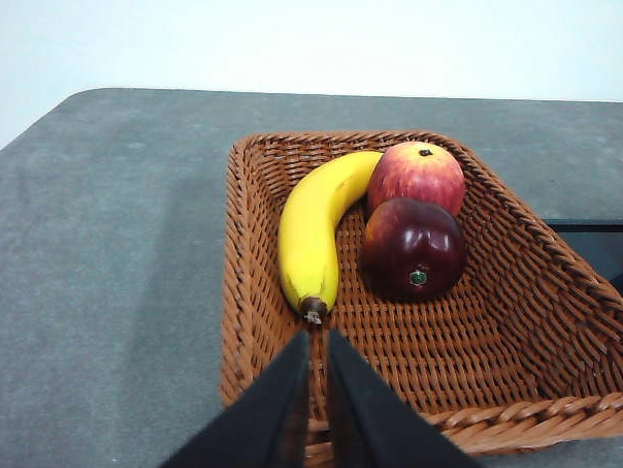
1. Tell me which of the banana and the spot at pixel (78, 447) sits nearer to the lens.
the spot at pixel (78, 447)
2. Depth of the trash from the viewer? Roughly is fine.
no trash visible
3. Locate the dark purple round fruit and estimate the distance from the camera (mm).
(414, 247), 273mm
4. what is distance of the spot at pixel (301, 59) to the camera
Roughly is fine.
683mm
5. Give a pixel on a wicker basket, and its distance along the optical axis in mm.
(260, 293), 239mm
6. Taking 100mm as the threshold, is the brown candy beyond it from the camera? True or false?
not in the image
